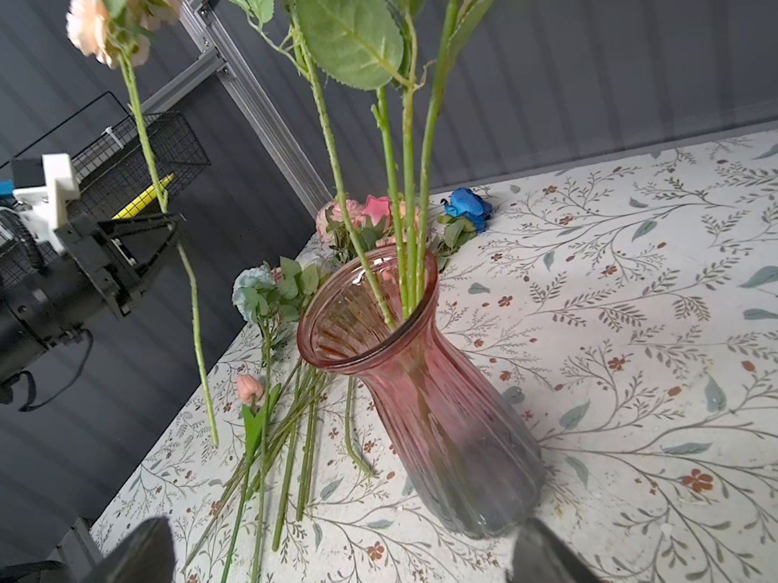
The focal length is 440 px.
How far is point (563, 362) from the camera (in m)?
0.41
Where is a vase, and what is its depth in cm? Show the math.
Pixel: (465, 445)
Edge pixels: (344, 265), (495, 535)
Size in pixels = √((495 − 344)² + (535 − 265)²) = 309 px
True size ≈ 22.1 cm
Distance = focal length × true size ÷ size in pixels = 440 × 22.1 ÷ 309 = 31.5 cm
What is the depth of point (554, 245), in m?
0.52
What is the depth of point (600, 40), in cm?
52.2
